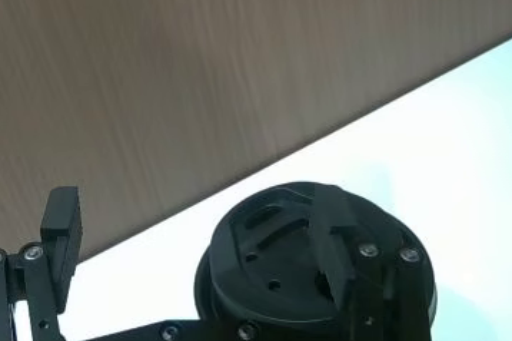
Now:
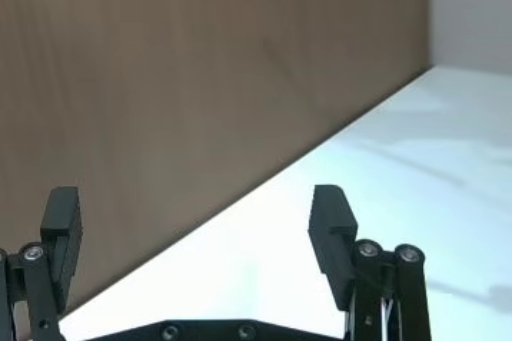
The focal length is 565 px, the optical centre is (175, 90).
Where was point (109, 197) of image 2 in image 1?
[276, 68]
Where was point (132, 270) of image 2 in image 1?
[298, 149]
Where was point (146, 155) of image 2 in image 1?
[318, 26]
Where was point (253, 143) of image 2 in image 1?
[442, 23]
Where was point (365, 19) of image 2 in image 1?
out of view
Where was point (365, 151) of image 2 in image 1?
out of view
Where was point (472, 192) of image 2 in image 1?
out of view
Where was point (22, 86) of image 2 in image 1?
out of view
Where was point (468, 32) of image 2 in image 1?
out of view
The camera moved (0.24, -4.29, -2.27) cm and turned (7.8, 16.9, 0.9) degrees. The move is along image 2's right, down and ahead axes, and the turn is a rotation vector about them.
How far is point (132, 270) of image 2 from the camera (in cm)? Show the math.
Same point in image 1: (298, 149)
Lens distortion: small
Without the rotation = (298, 149) rotated by (-7.8, -16.9, -0.9) degrees = (132, 226)
Shift in y = 226 - 270 = -44 px
Pixels from centre = 226 - 90 = 136 px
Depth = (focal length * move down - pixels from centre * move ahead) / shift = (565 * (-4.29) - 136 * (-2.27)) / (-44) = (-2423.85 - (-308.72)) / (-44) = -2115.13 / (-44) = 48.1 cm
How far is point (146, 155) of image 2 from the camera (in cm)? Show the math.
Same point in image 1: (318, 26)
Lens distortion: small
Without the rotation = (318, 26) rotated by (-7.8, -16.9, -0.9) degrees = (147, 104)
Shift in y = 104 - 155 = -51 px
Pixels from centre = 104 - 90 = 14 px
Depth = (focal length * move down - pixels from centre * move ahead) / shift = (565 * (-4.29) - 14 * (-2.27)) / (-51) = (-2423.85 - (-31.78)) / (-51) = -2392.07 / (-51) = 46.9 cm
